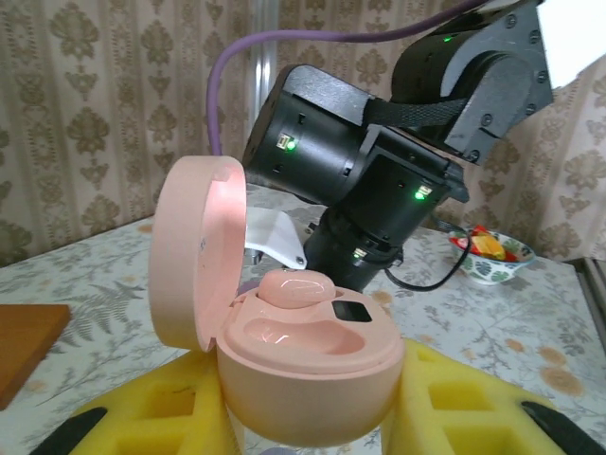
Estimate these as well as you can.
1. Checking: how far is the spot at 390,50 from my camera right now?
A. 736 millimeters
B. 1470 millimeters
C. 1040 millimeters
A
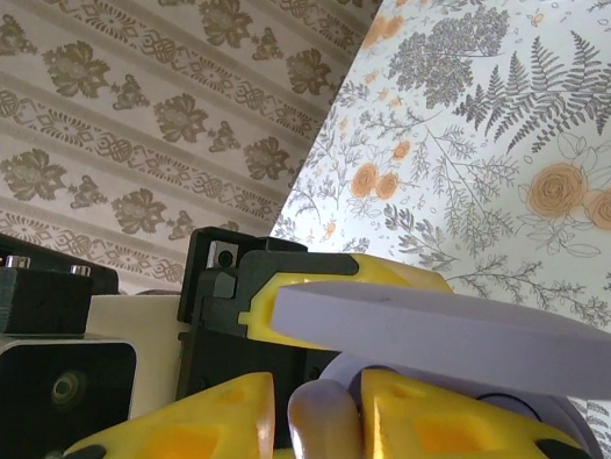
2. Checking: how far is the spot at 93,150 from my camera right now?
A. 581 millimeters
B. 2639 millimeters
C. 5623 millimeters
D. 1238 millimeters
A
